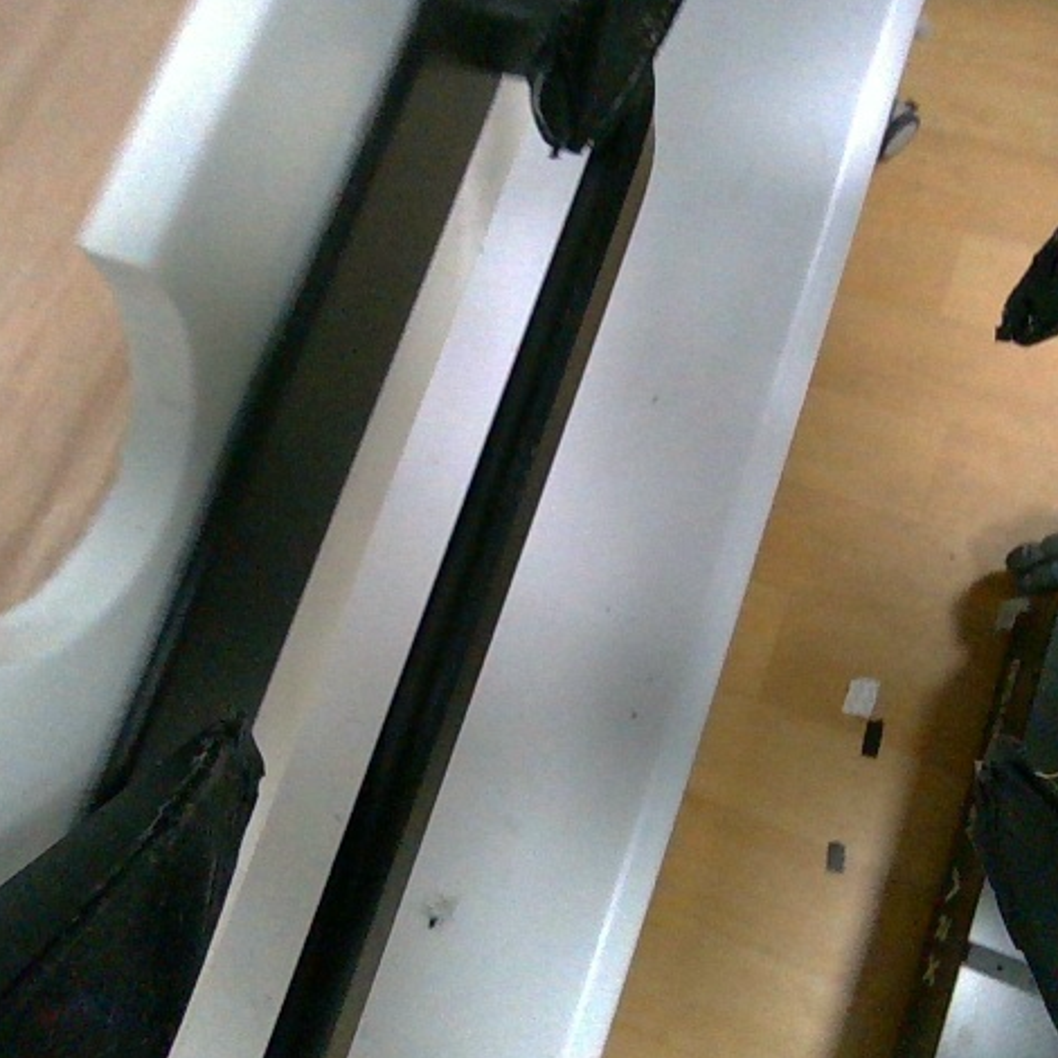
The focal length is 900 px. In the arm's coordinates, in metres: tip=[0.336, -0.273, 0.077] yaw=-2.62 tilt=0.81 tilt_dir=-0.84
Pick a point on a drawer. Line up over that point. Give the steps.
Drawer: at (264, 142)
Where the gripper would land: (663, 763)
Offset right in the picture ≈ -0.032 m
Offset up in the picture ≈ 0.057 m
Picture right, in the arm's axes = (cos(yaw), sin(yaw)) = (cos(-2.62), sin(-2.62)) = (-0.867, -0.498)
Picture up, in the arm's axes = (-sin(yaw), cos(yaw)) = (0.498, -0.867)
Move = offset right * picture right + offset up * picture up = -0.032 * (-0.867, -0.498) + 0.057 * (0.498, -0.867) = (0.056, -0.033) m
New position = tip + move = (0.336, -0.273) + (0.056, -0.033) = (0.392, -0.306) m
Distance to move = sqrt(0.056^2 + (-0.033)^2) = 0.065 m
Lined up to begin with (within 0.02 m)? 0.065 >= 0.02, so no
